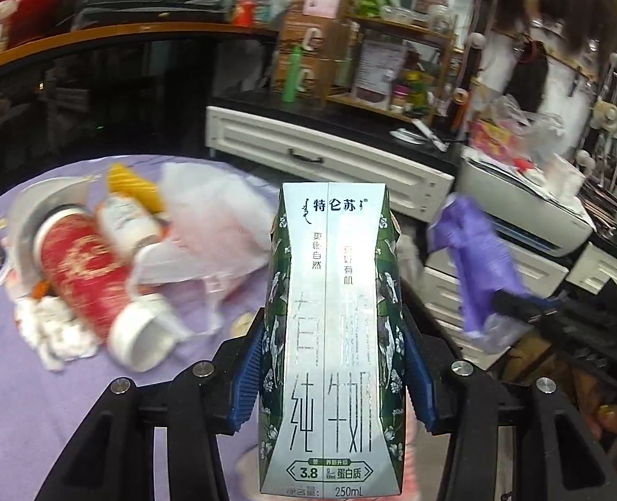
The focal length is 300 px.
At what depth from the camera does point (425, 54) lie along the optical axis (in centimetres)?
74.9

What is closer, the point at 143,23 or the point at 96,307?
the point at 96,307

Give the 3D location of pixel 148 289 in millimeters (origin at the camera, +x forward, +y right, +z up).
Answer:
(198, -121, -30)

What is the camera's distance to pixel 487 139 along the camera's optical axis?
0.629 metres

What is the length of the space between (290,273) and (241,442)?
0.517 ft

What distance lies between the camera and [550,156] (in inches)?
31.19

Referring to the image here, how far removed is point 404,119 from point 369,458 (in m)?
0.868

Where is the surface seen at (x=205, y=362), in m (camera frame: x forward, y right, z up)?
(0.081, -0.032, -0.034)

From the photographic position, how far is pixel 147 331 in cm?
18.5

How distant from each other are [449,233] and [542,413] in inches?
8.13

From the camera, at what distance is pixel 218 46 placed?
1137 mm

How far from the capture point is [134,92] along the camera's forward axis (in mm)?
1243

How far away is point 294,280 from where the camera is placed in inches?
3.91

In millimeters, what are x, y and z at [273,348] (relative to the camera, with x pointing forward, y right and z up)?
(90, -11, -31)

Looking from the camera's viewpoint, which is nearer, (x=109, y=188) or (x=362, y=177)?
(x=109, y=188)

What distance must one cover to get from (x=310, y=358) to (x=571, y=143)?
1241 millimetres

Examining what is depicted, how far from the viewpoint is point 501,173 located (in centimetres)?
56.2

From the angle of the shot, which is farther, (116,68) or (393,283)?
(116,68)

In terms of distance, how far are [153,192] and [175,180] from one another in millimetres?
84

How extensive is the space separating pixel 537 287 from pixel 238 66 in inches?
59.01

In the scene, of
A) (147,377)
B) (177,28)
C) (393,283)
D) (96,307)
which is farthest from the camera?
(177,28)

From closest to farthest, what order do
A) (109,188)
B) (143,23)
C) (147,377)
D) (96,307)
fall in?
(96,307) < (147,377) < (109,188) < (143,23)

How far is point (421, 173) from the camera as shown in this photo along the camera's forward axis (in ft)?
2.221
